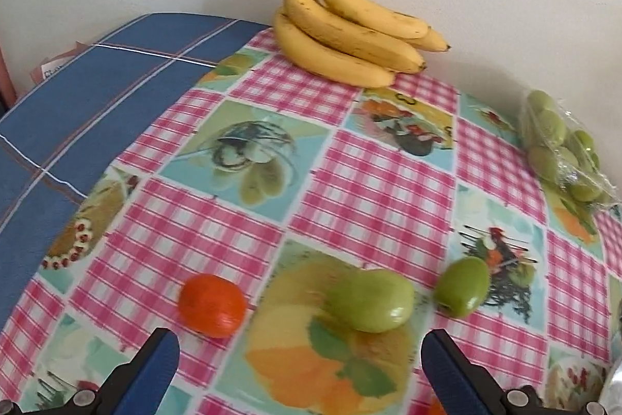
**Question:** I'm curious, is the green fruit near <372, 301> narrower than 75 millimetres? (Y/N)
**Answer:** Y.

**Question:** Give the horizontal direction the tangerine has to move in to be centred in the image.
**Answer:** Right.

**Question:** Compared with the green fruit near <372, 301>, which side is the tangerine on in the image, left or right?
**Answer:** Left.

